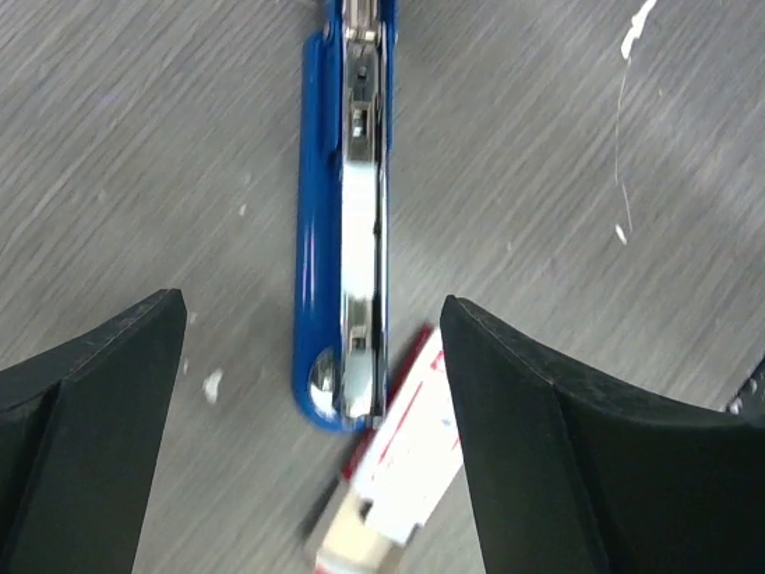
Prompt: How far must I translate sideways so my jaws align with the blue stapler at (341, 333) in centimeters?
Response: 1.0 centimetres to the right.

Prompt: how far do I still have to push forward to be even with the blue stapler at (341, 333)
(Unit: centimeters)
Response: 1.4 centimetres.

